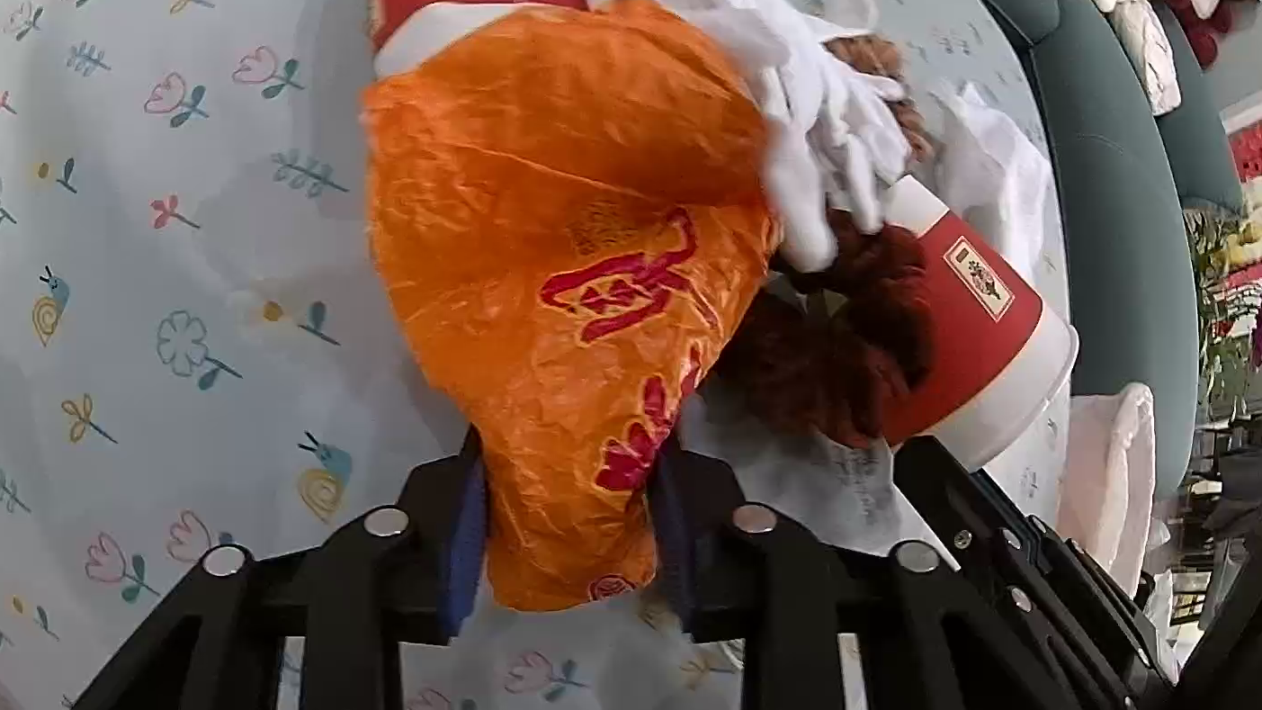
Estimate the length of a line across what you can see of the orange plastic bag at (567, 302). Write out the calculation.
Actual size ≈ 8.0 cm
Opposite edges: (416, 357), (774, 227)
Size in pixels = √((774 − 416)² + (357 − 227)²) = 381 px
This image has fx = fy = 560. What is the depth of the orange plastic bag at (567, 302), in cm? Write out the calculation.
Distance = focal length × actual size / size in pixels = 560 × 8.0 / 381 = 11.8 cm
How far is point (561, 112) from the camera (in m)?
0.098
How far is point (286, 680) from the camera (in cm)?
10.4
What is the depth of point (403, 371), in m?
0.137
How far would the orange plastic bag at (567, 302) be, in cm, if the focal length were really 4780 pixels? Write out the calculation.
Distance = focal length × actual size / size in pixels = 4780 × 8.0 / 381 = 100.4 cm
